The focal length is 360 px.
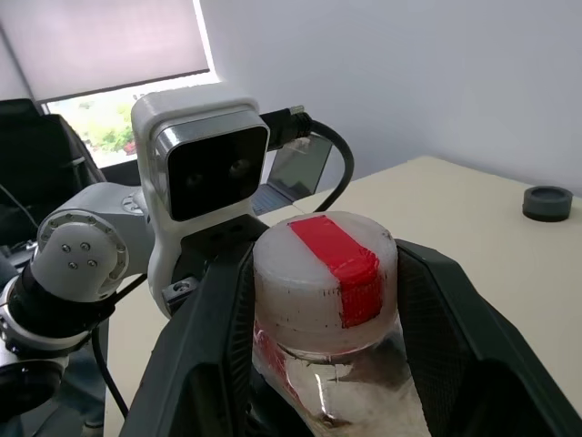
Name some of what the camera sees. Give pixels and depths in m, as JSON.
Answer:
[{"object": "pale cap", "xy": [324, 273], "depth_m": 0.084}]

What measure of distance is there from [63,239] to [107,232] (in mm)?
28

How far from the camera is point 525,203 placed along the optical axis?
22.48 inches

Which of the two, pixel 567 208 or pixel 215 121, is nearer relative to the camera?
pixel 215 121

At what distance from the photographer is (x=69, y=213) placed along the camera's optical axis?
0.728 feet

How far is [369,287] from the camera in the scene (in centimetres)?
8.4

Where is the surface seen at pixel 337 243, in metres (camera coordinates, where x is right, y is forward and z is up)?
(0.013, 0.094, -0.006)

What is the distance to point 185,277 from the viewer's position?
6.19 inches

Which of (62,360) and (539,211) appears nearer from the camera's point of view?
(62,360)

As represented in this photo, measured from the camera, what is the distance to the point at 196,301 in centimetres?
7.1

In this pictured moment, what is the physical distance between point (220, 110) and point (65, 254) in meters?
0.159

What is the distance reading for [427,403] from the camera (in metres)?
0.074

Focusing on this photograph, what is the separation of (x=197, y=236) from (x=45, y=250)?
5.24 inches

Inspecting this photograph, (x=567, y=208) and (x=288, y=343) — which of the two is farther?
(x=567, y=208)

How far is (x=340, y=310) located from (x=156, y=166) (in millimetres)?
87

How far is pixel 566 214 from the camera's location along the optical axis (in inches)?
21.21

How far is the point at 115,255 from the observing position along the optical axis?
229 millimetres

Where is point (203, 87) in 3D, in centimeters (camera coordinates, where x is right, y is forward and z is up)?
(-3.3, 14.0, 5.2)
